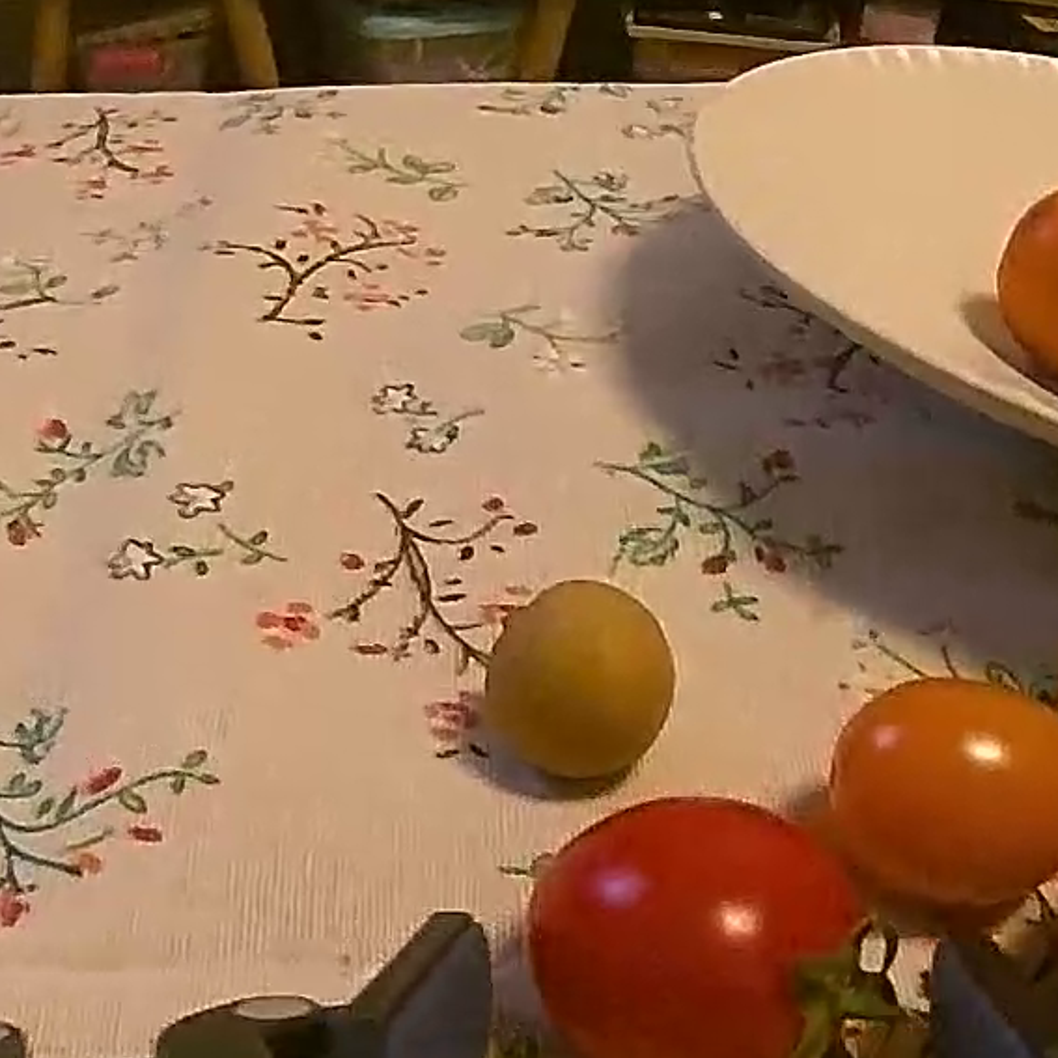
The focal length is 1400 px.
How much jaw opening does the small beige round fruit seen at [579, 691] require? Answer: 0.025 meters
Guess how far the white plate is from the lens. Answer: 0.306 meters
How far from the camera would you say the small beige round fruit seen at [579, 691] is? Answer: 0.183 meters
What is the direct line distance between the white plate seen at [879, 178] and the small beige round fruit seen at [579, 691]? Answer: 0.176 meters
